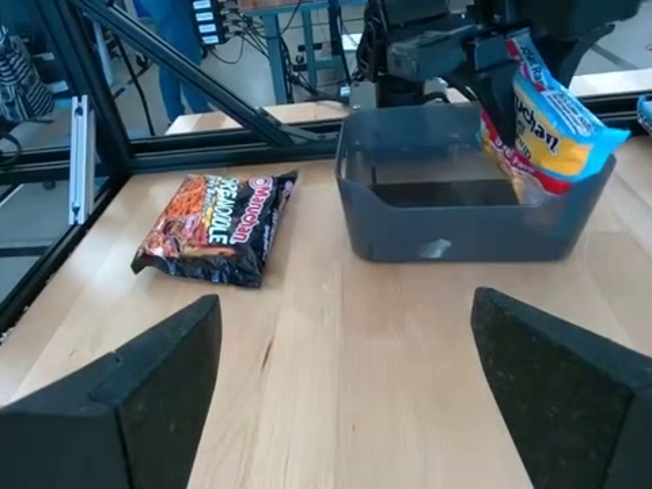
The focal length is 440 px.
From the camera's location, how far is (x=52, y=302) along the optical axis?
37.4cm

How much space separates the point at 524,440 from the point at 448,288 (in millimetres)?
264

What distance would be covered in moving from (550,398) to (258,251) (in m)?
0.31

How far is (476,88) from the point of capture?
32.8cm

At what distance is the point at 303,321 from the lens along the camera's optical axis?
333 mm

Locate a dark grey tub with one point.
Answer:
(462, 204)

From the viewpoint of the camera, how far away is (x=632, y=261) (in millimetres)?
349

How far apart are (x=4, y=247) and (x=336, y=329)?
213.4 centimetres

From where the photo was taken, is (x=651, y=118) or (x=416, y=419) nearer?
(x=416, y=419)

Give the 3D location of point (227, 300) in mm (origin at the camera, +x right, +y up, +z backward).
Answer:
(-81, -46, -358)

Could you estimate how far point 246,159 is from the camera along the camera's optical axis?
54.1 cm

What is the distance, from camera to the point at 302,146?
20.90 inches

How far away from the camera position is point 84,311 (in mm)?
361

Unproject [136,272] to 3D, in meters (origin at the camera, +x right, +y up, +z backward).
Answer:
(-0.169, -0.025, -0.382)

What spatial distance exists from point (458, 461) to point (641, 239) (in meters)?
0.25

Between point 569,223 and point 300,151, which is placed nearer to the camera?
point 569,223

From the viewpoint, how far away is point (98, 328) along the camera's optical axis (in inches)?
13.59

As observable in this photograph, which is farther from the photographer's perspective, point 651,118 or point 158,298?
point 651,118
